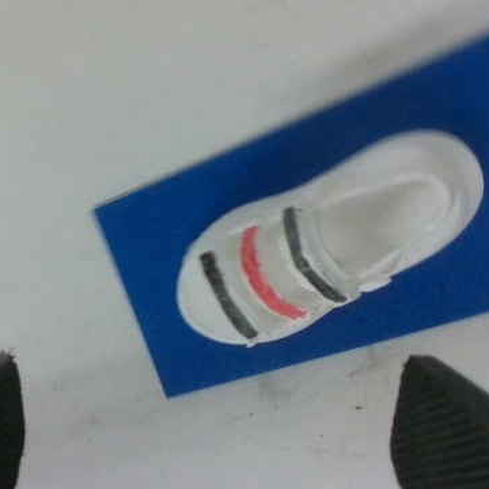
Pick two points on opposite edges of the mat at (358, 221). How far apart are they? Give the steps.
True size ≈ 10.5 cm
Opposite edges: (316, 115), (403, 335)
Size in pixels = √((403 - 316)² + (335 - 115)²) = 237 px
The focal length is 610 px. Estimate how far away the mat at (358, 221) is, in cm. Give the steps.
Distance from the camera = focal length · true size / size in pixels = 610 · 10.5 / 237 = 27.0 cm
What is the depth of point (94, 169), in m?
0.314
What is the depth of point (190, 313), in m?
0.278
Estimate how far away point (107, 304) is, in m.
0.321
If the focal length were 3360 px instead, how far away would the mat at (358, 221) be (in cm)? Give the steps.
Distance from the camera = focal length · true size / size in pixels = 3360 · 10.5 / 237 = 148.9 cm
